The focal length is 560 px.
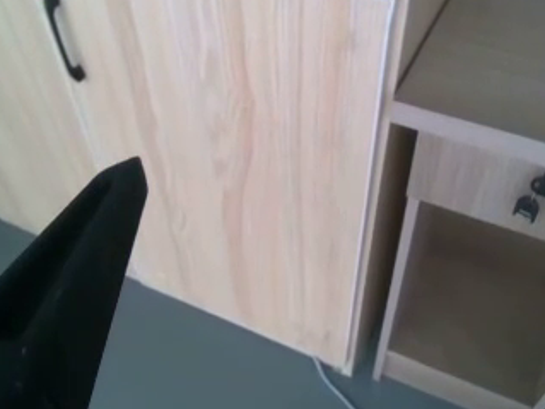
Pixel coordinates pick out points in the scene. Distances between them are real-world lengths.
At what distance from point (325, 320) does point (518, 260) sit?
0.411 m

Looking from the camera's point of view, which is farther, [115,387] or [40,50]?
[115,387]

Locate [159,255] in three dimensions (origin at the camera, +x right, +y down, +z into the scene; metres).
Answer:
(-0.187, 0.087, 0.957)

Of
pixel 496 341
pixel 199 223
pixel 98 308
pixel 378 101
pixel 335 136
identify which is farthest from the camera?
pixel 496 341

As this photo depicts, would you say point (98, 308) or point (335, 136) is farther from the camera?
point (335, 136)

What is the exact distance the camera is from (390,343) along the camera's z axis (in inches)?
36.07

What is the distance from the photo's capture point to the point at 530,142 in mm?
498

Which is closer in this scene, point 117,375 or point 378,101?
point 378,101

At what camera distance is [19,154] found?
93.5 cm

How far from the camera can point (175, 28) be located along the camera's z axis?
1.944 ft

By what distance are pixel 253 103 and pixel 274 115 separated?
2.6 centimetres

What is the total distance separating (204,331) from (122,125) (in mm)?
484

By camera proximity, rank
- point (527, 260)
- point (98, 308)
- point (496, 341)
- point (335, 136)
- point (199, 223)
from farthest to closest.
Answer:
point (527, 260) → point (496, 341) → point (199, 223) → point (335, 136) → point (98, 308)

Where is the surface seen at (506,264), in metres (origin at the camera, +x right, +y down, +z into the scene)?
(0.436, 0.112, 1.016)

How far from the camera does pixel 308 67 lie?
55.1 cm

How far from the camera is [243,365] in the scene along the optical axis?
1.040 metres

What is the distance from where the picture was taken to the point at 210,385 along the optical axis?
102.1 cm

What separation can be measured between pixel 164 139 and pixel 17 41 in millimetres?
221

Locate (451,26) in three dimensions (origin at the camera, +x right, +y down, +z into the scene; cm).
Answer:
(20.1, -19.8, 61.0)

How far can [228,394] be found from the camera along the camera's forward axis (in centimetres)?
101.1

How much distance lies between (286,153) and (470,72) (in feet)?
0.725

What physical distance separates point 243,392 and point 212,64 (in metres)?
0.635

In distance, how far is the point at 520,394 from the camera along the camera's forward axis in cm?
88.4
